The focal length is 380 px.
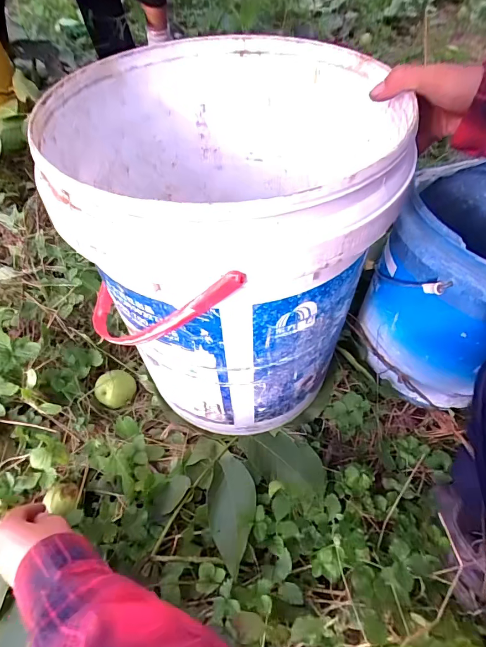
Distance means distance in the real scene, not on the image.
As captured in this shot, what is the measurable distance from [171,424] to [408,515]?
1.013 ft

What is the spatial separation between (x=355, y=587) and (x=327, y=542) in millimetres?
46

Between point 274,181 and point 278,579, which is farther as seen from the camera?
point 274,181

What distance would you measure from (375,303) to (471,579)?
1.107 ft

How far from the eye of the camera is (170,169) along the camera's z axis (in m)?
0.477

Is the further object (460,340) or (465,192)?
(465,192)

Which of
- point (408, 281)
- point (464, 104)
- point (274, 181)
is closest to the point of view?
point (464, 104)

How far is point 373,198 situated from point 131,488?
0.400 metres

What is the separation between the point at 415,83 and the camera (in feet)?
0.966

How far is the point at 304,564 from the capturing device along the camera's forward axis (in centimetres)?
42.2

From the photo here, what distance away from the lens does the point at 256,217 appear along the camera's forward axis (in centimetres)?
22.6

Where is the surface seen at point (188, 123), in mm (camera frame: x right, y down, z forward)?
(-65, -237, 452)

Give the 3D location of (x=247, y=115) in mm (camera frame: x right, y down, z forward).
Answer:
(5, -248, 456)

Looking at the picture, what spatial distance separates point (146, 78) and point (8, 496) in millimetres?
469

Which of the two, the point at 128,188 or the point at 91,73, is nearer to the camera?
the point at 91,73

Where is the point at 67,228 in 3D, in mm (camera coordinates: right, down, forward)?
(-127, -69, 278)

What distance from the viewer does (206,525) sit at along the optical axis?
1.442 feet

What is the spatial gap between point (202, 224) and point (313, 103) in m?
0.285

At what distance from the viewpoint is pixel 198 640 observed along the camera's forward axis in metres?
0.233

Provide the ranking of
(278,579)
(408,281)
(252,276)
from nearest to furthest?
(252,276)
(278,579)
(408,281)

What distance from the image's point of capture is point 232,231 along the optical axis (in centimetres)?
23.3

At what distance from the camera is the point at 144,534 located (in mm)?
420

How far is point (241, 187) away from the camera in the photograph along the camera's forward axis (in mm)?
518
